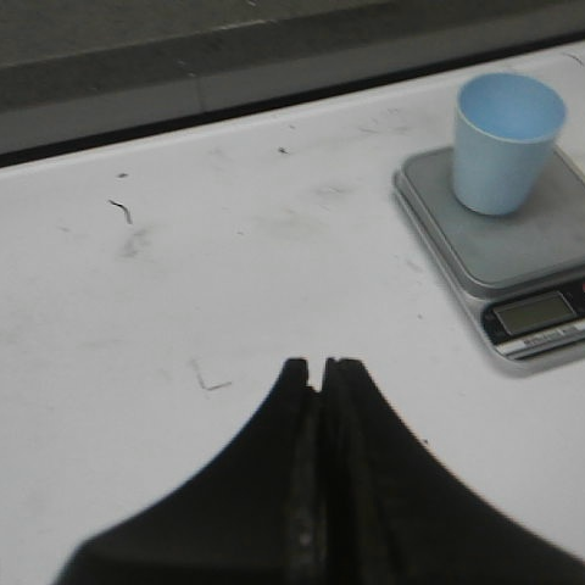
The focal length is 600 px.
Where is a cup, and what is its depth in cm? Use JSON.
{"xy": [512, 116], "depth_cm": 45.2}
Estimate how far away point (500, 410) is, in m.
0.404
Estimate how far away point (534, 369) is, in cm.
42.2
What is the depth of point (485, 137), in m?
0.397
